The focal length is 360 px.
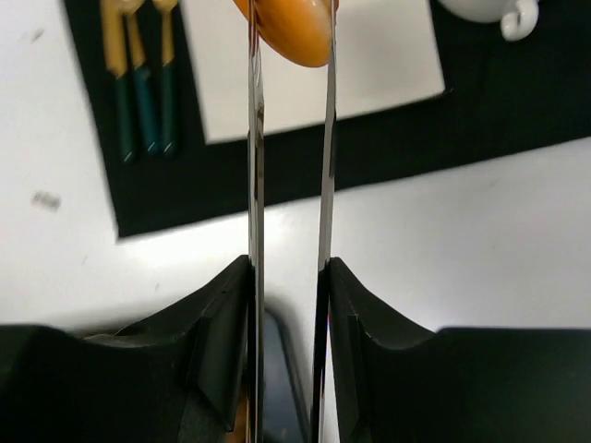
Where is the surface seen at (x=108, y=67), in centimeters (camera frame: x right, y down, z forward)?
(-19.1, -14.8, 35.1)

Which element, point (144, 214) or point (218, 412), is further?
point (144, 214)

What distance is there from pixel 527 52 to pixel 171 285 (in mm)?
387

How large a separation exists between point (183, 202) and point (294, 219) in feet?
0.35

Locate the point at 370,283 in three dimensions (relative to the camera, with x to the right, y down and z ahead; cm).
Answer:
(6.3, 6.2, 34.3)

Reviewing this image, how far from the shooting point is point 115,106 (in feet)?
1.15

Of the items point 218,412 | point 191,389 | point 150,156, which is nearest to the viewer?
point 191,389

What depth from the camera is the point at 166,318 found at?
0.08 meters

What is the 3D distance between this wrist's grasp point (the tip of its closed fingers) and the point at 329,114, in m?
0.20

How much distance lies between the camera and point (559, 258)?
1.061ft

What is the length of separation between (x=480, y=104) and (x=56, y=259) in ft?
1.45

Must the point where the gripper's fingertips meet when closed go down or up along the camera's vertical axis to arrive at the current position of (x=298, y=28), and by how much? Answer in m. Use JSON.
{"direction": "up", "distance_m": 0.121}

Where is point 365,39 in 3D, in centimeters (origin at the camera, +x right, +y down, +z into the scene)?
(5.3, -15.5, 31.0)

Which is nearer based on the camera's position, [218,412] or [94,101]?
[218,412]

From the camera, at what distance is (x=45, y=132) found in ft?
1.22

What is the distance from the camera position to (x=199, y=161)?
0.34 meters

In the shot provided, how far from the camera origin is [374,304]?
94 mm

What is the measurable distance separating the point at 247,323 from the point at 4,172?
0.40 meters

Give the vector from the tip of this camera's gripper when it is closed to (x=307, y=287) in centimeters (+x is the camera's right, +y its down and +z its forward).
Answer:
(1.0, 4.7, 20.1)

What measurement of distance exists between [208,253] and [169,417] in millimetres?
302

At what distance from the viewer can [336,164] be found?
0.33 meters

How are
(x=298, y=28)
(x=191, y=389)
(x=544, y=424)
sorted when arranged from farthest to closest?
(x=298, y=28) > (x=191, y=389) > (x=544, y=424)

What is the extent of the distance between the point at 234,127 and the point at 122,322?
23.3cm

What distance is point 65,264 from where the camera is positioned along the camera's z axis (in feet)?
1.24

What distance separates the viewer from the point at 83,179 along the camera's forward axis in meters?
0.37

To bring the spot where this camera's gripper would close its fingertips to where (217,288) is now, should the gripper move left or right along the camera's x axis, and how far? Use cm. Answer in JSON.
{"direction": "left", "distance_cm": 1.9}

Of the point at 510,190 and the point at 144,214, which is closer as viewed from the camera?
the point at 510,190
